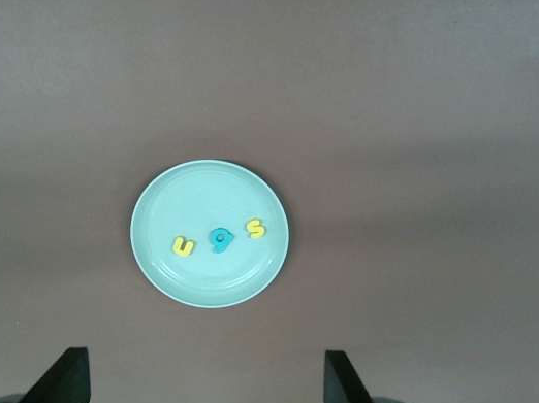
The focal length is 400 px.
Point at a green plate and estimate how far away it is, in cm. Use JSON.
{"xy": [210, 279], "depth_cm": 54.3}
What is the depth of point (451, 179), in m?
0.50
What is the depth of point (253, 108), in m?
0.48
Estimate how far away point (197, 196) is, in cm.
50.8
